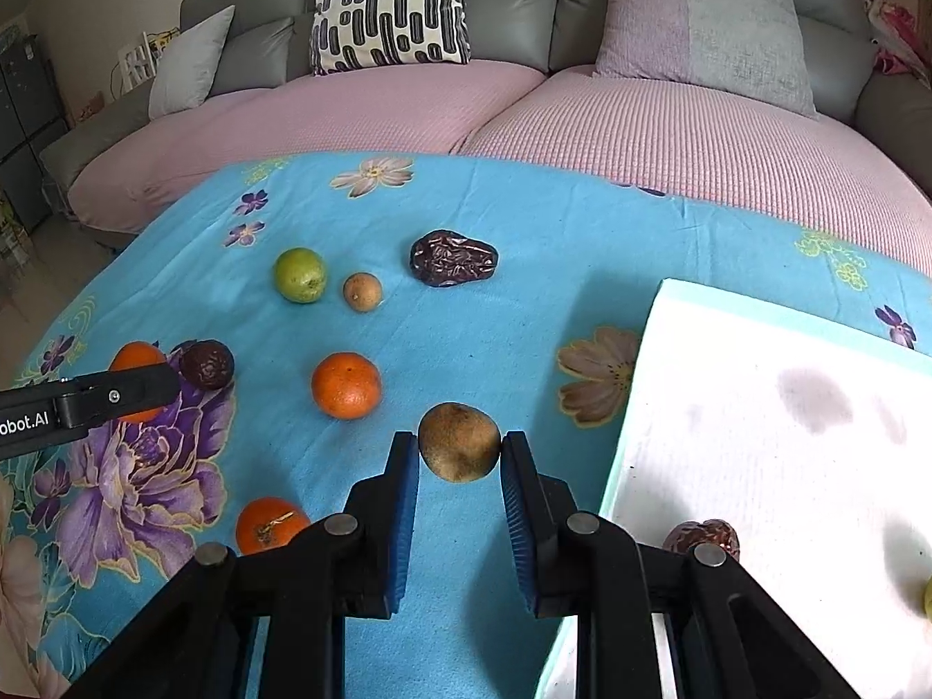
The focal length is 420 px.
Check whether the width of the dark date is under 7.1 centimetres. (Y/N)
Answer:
Y
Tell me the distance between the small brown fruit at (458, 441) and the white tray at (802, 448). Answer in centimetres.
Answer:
18.4
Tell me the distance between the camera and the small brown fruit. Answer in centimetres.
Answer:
12.0
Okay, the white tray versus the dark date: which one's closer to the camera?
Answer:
white tray
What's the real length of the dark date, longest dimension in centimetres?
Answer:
5.7
